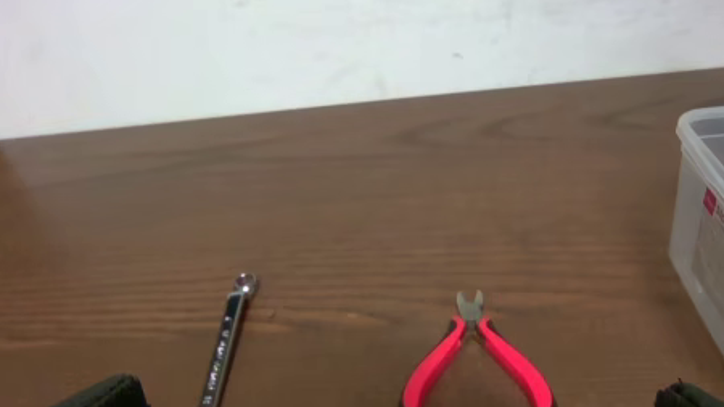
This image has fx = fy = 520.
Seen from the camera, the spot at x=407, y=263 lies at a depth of 36.9 cm.
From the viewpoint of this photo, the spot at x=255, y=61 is 59.8 cm away.
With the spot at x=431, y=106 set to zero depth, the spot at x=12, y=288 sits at -15.3 cm.
